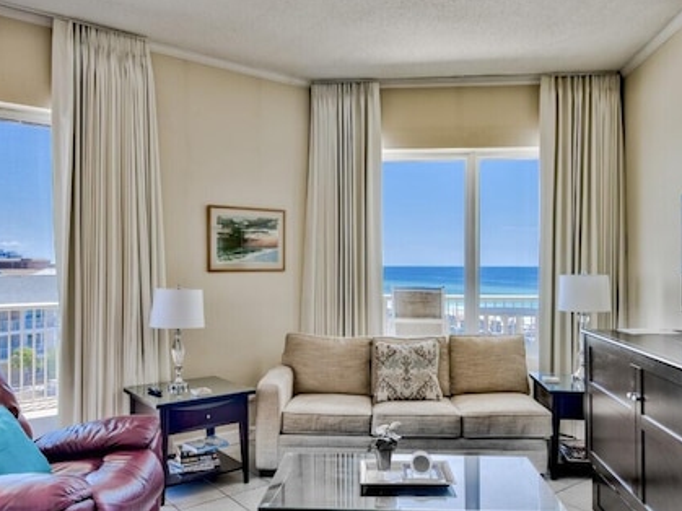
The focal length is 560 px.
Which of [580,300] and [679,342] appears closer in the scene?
[679,342]

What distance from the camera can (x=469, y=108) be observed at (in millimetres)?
4574

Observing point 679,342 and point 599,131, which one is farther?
point 599,131

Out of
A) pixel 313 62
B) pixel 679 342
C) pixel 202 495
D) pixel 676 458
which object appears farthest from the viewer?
pixel 313 62

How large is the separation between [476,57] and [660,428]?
2887 millimetres

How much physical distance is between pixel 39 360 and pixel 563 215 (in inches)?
155

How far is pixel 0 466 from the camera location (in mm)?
2268

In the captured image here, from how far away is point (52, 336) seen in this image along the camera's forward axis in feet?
12.3

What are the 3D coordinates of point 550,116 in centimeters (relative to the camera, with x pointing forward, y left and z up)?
(438, -168, 111)

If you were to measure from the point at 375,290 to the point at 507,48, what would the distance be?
2076 millimetres

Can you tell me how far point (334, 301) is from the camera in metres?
4.57

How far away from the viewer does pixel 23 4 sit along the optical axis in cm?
335

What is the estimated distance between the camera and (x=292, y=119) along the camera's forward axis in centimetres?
464

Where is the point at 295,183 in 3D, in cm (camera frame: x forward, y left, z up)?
(463, 37, 60)

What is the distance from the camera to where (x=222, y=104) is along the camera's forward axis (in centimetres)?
432

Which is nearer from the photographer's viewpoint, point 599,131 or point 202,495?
point 202,495

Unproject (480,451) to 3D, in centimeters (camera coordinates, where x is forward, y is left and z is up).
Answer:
(347, -89, -124)

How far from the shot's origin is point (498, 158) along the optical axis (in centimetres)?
466

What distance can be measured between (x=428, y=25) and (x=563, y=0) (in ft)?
2.66

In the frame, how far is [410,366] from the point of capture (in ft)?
13.0

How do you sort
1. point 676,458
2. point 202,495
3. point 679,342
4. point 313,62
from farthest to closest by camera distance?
point 313,62
point 202,495
point 679,342
point 676,458

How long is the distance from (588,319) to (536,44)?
2042 mm

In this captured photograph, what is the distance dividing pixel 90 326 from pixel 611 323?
3766mm
